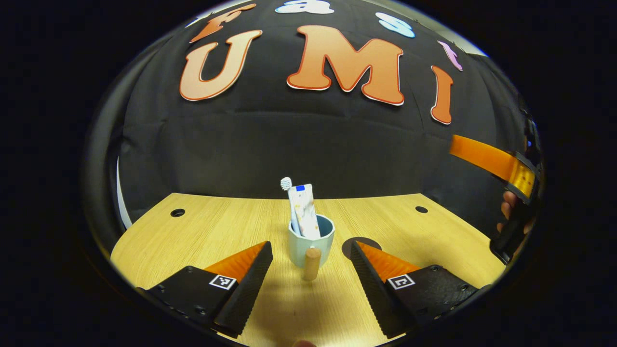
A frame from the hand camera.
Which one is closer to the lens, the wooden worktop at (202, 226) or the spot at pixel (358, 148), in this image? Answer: the wooden worktop at (202, 226)
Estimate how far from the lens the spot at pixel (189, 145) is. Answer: 39.5cm
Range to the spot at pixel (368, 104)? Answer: 40.1cm
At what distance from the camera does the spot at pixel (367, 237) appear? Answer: 35.3cm
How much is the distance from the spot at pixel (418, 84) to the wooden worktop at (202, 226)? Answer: 89.8cm
